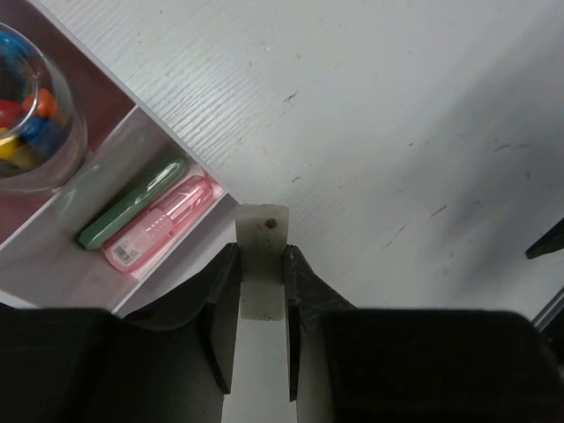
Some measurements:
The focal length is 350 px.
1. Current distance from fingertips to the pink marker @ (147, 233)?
12 centimetres.
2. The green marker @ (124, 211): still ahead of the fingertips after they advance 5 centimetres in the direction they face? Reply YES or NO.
YES.
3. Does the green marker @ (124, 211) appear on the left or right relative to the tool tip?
Left.
